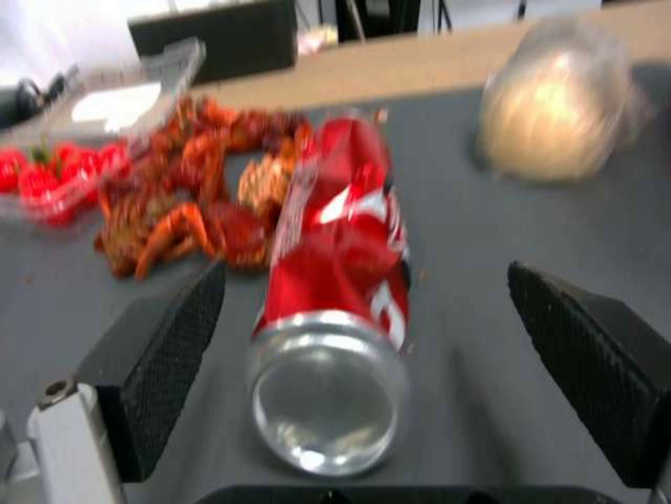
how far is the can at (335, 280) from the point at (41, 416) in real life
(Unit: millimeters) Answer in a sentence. The distance from the point at (41, 416) to the can at (335, 280) is 71 millimeters.
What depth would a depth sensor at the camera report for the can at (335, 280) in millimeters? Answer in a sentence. From where the picture was taken, the can at (335, 280) is about 106 millimeters away.
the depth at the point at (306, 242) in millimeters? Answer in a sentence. Looking through the camera, the point at (306, 242) is about 121 millimeters away.
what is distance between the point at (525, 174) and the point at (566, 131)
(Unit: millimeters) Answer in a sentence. The distance separating the point at (525, 174) and the point at (566, 131) is roughly 29 millimeters.
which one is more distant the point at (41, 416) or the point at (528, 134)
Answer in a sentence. As for the point at (41, 416) and the point at (528, 134), the farther away is the point at (528, 134).
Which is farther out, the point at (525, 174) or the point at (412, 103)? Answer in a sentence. Comparing how far the point at (525, 174) and the point at (412, 103) are from the camera, the farther is the point at (412, 103).
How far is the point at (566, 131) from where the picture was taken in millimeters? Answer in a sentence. From the look of it, the point at (566, 131) is 207 millimeters from the camera.
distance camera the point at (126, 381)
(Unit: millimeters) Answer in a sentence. The distance between the camera and the point at (126, 381) comes out to 67 millimeters.
